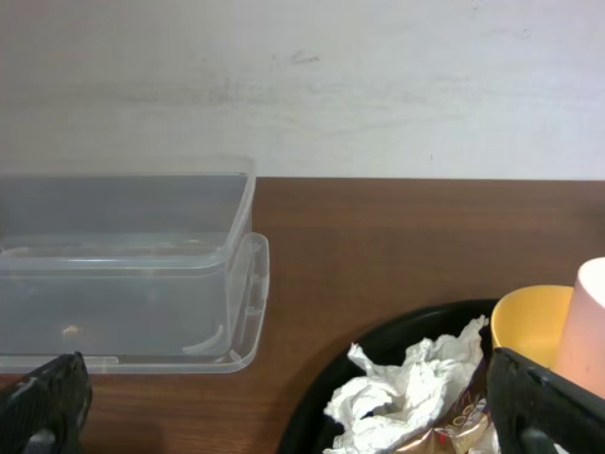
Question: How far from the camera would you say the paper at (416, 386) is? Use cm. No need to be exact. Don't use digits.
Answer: Twenty-four centimetres.

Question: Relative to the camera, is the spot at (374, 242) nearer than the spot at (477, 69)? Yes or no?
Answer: Yes.

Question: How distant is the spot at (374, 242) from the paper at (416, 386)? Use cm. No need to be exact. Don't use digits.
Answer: Twenty-four centimetres.

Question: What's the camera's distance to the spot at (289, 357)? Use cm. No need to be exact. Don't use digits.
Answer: Thirty-two centimetres.

